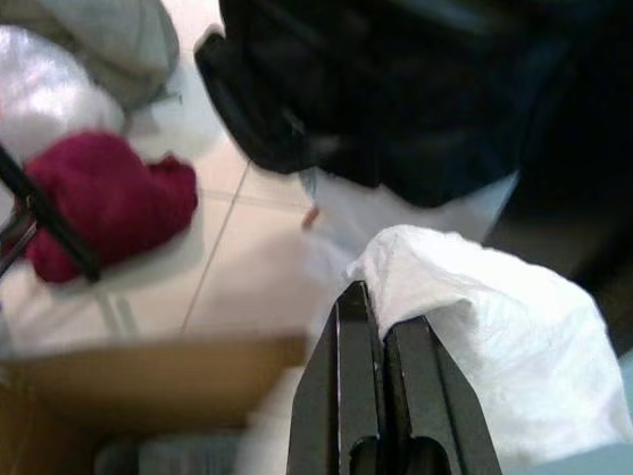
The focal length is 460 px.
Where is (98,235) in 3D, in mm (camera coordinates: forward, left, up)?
(868, 403, 3)

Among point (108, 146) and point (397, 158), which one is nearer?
point (397, 158)

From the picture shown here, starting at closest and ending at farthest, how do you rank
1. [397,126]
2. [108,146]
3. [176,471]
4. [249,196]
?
[397,126], [176,471], [108,146], [249,196]

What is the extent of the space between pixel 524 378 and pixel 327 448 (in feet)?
0.214

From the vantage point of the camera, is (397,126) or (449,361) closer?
(449,361)

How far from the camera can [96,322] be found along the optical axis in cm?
86.0

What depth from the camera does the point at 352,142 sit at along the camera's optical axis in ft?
1.558

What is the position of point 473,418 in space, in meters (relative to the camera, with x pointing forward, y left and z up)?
(0.070, -0.024, -0.027)

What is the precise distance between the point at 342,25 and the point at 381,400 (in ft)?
1.345

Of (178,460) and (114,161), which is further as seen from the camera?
(114,161)

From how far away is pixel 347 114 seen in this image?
1.522ft

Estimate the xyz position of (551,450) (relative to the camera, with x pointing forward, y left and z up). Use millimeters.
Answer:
(111, -57, -52)

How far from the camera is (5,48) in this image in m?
0.872

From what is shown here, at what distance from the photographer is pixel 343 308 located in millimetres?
90

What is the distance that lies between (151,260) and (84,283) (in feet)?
0.423

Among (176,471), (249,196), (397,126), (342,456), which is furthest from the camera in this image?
(249,196)

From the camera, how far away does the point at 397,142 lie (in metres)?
0.454

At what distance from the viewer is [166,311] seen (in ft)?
2.879

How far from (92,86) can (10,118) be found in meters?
0.164

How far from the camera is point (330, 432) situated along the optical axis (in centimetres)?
6.8

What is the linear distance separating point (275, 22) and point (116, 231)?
556 mm

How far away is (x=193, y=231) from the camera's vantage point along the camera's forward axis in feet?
3.212

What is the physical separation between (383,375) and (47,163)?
0.928 metres
